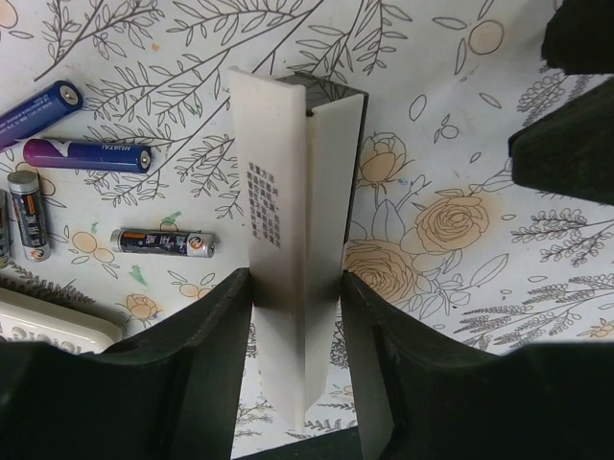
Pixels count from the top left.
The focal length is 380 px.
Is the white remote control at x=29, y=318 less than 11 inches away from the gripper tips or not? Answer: Yes
